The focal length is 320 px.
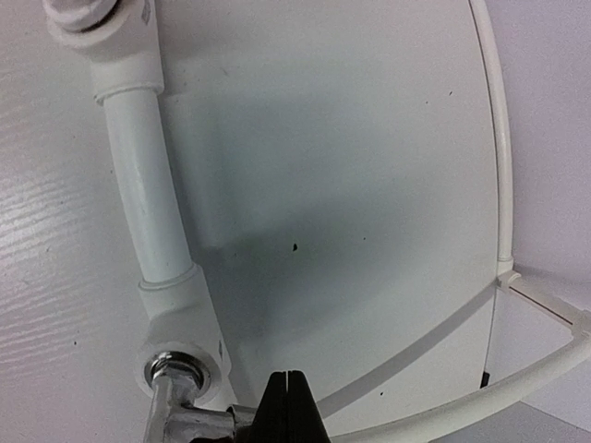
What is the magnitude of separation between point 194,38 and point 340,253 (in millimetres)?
166

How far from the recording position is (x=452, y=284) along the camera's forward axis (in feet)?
1.004

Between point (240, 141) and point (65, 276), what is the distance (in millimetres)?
120

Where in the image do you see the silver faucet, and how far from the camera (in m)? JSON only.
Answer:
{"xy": [180, 411], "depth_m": 0.087}

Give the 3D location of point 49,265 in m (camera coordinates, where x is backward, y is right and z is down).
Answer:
(-0.129, -0.121, 0.022)

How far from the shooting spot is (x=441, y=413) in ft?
0.622

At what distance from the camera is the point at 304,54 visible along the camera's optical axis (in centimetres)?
18.6

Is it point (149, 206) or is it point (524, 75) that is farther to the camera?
point (524, 75)

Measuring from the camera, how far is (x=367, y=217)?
0.749ft

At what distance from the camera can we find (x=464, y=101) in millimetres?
283

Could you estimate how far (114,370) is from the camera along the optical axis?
0.150m

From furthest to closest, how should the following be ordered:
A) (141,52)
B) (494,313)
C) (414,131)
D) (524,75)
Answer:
1. (494,313)
2. (524,75)
3. (414,131)
4. (141,52)

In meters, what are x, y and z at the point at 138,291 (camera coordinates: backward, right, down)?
(-0.139, -0.072, 0.033)

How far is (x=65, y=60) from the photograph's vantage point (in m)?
0.119

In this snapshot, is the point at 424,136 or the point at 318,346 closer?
the point at 318,346

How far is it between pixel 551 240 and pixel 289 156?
37.7cm

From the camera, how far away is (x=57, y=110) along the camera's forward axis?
0.399 ft

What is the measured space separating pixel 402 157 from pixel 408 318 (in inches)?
5.77
